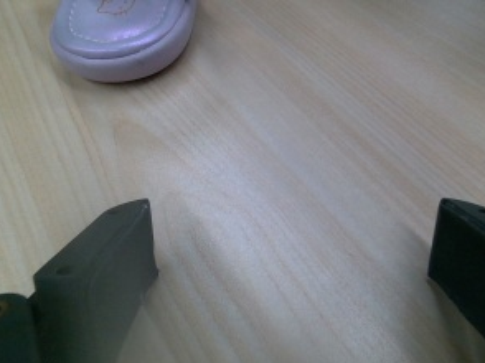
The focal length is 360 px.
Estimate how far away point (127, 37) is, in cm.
13.1
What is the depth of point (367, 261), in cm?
10.5
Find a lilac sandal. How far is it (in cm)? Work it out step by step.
Position in the image: (121, 38)
Endpoints: (51, 41), (187, 41)
Span in the image = 187 - 51 = 136 px
Physical span ~ 5.1 cm
Depth = focal length * physical span / span in the image = 360 * 5.1 / 136 = 13.5 cm
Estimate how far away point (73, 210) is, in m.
0.115
